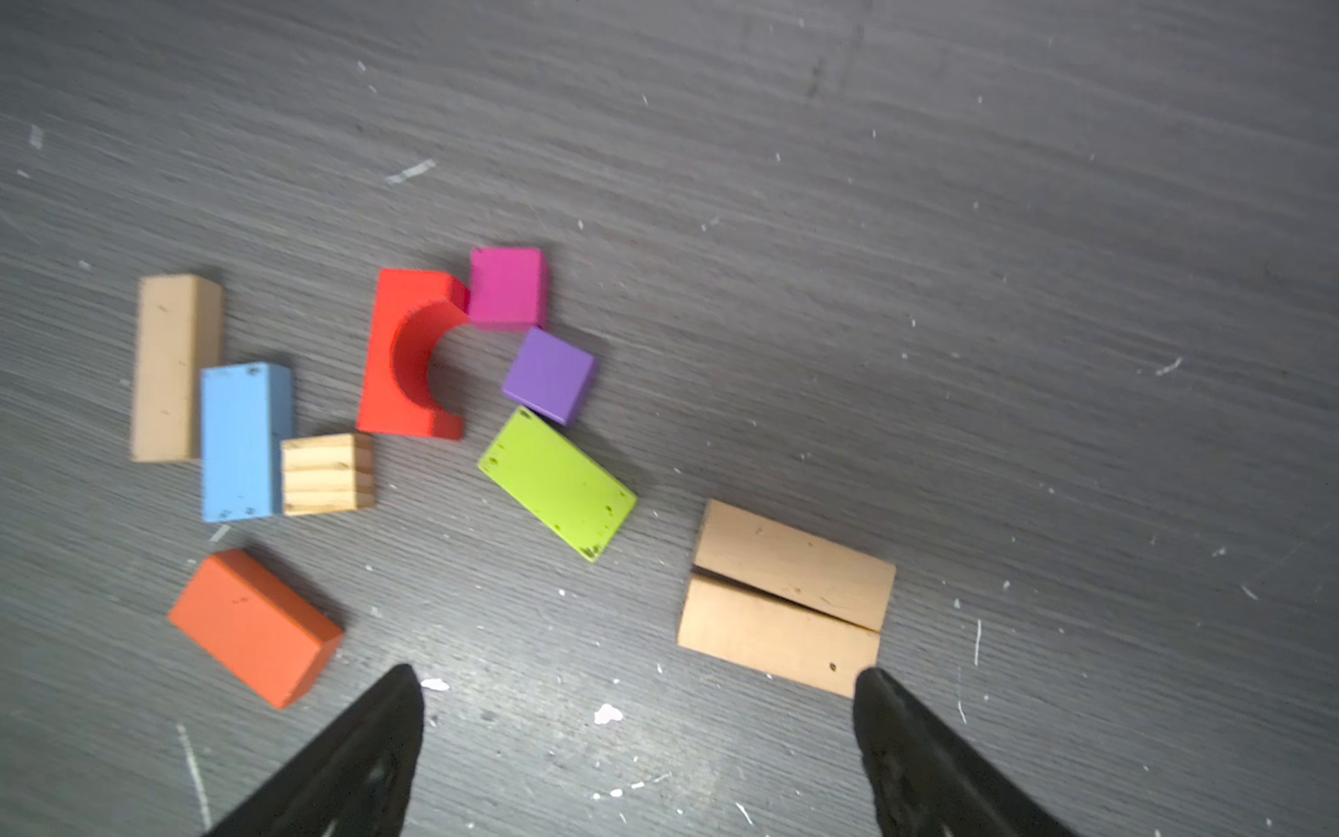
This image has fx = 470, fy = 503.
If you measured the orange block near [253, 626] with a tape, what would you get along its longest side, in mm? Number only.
63
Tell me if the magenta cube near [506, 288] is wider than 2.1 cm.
Yes
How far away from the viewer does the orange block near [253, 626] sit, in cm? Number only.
18.6
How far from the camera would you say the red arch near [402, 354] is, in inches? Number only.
7.4
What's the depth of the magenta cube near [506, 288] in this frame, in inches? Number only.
7.7
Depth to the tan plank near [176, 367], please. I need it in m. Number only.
0.199
